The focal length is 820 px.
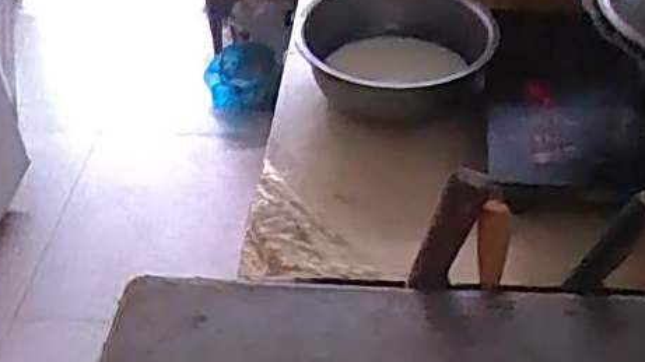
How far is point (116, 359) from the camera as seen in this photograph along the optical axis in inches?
24.37

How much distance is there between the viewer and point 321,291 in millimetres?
674

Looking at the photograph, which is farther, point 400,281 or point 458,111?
point 458,111

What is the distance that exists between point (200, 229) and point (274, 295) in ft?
4.54

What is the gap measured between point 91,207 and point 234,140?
15.85 inches

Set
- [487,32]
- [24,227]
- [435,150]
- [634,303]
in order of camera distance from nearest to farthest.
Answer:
1. [634,303]
2. [435,150]
3. [487,32]
4. [24,227]

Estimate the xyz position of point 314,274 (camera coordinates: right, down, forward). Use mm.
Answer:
(-7, 79, 700)

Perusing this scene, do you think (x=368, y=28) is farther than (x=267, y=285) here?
Yes

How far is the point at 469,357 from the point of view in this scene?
2.023 ft

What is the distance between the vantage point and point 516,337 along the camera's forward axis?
2.073 ft

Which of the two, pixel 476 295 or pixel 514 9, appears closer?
pixel 476 295

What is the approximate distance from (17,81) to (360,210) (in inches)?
77.88

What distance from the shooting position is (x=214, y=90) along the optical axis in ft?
7.44

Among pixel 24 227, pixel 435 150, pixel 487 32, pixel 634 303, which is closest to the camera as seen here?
pixel 634 303

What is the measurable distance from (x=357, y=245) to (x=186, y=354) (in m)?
0.18

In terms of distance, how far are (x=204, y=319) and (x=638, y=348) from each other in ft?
1.10

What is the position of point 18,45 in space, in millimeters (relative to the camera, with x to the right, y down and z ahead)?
(-968, -434, 2638)

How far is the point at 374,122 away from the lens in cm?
86.4

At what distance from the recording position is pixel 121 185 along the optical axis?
2260 mm

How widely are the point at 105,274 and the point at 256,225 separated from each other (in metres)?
1.36

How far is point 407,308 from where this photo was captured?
653mm

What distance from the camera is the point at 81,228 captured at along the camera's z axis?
2082mm

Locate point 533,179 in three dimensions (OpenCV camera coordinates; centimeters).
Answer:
(18.2, -0.1, 70.0)
